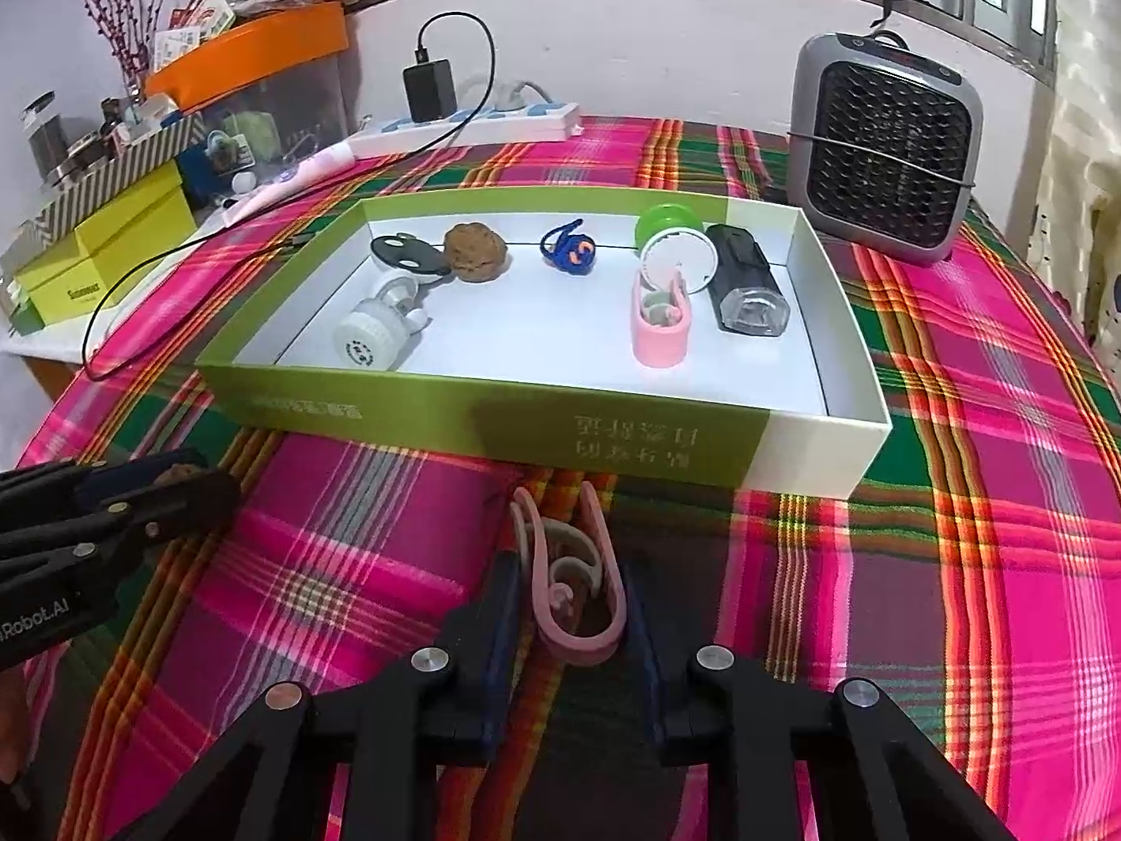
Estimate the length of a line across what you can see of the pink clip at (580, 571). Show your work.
Physical size ≈ 2.1 cm
Edge pixels: (530, 583), (616, 563)
Size in the image = sqrt((616 - 530)^2 + (583 - 563)^2) = 88 px
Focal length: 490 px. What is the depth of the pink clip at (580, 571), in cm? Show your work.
Distance = focal length * physical size / size in the image = 490 * 2.1 / 88 = 11.7 cm
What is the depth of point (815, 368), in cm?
17.4
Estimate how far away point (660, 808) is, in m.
0.089
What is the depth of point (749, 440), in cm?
12.5
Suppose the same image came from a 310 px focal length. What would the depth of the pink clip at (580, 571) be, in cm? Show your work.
Distance = focal length * physical size / size in the image = 310 * 2.1 / 88 = 7.4 cm
